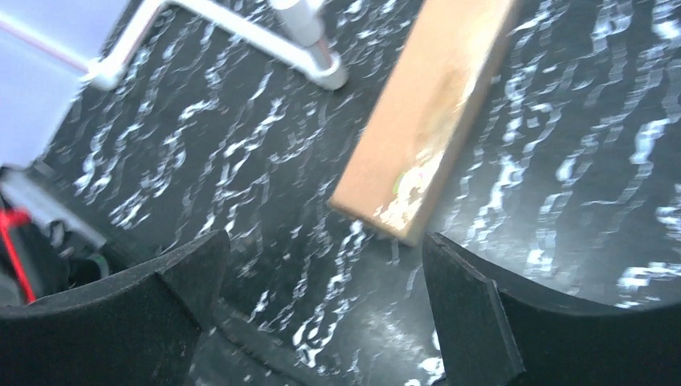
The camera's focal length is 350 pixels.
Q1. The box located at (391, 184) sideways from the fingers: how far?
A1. Something like 1.7 inches to the right.

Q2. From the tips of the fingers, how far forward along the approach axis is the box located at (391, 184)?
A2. Close to 3.1 inches.

